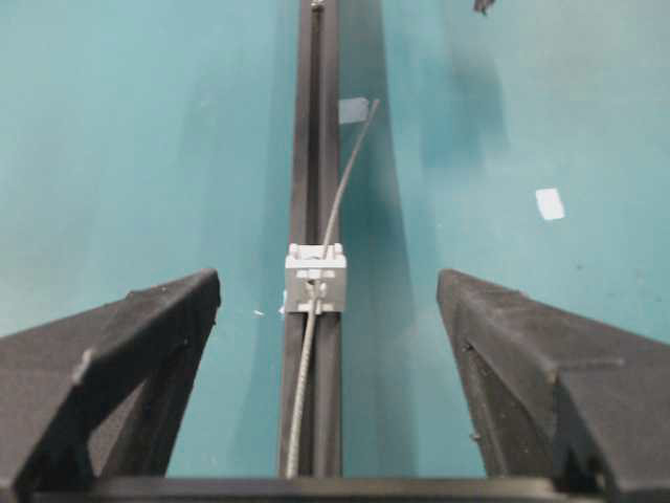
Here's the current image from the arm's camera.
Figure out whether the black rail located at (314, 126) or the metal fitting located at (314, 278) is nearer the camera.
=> metal fitting
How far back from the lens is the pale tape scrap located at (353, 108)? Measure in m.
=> 0.348
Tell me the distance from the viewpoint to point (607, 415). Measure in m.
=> 0.074
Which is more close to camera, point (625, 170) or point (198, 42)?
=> point (625, 170)
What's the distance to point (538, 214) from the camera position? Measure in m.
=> 0.307
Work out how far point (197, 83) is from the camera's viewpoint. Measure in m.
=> 0.359
